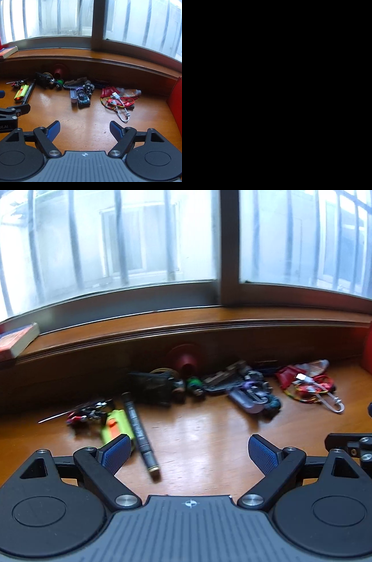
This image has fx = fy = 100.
Query: Find the depth of the red cone at (59, 71).
Result: 0.342 metres
Query: camera to the white USB lead at (116, 95) distance pls
Result: 0.315 metres
Query: The small car at (83, 96) — depth?
Result: 0.295 metres
Query: Let me know the depth of the surface at (136, 16).
Result: 0.398 metres
Query: From this vantage point, how far off is the surface at (126, 56)?
Result: 0.381 metres
Query: How far is it from the black pen at (29, 92) over to the surface at (164, 87)?
Result: 0.502 metres
